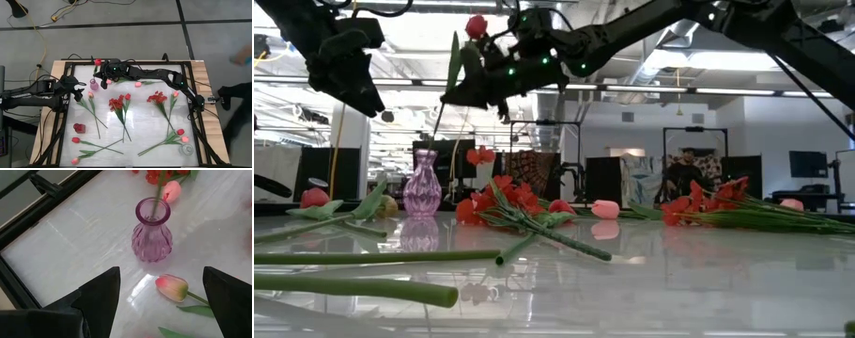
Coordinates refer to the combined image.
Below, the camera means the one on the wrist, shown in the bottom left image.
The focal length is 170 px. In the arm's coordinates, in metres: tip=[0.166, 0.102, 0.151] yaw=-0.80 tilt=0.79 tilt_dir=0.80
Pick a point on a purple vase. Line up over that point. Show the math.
Purple vase: at (152, 231)
Going straight down, the gripper lands at: (156, 304)
Error right in the picture ≈ -0.005 m
Error up in the picture ≈ 0.071 m
Picture right, in the arm's axes = (cos(yaw), sin(yaw)) = (cos(-0.80), sin(-0.80)) = (0.697, -0.717)
Picture up, in the arm's axes = (-sin(yaw), cos(yaw)) = (0.717, 0.697)
Move = error right × picture right + error up × picture up = -0.005 × (0.697, -0.717) + 0.071 × (0.717, 0.697) = (0.047, 0.053) m
Target = tip + move = (0.166, 0.102) + (0.047, 0.053) = (0.213, 0.155) m
Length of the move = √(0.047² + 0.053²) = 0.071 m
Already lined up (within 0.02 m)? 0.071 ≥ 0.02, so no
